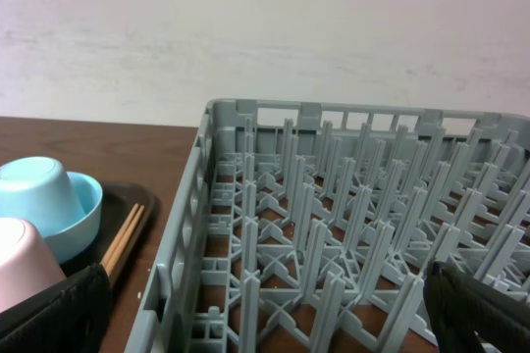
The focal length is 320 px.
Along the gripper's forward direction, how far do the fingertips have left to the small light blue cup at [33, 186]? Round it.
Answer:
17 cm.
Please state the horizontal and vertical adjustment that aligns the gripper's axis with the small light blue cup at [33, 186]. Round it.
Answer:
Left 19 cm and down 5 cm.
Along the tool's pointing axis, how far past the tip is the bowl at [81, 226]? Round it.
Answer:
17 cm.
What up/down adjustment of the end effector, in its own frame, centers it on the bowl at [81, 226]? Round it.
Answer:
Down 9 cm.
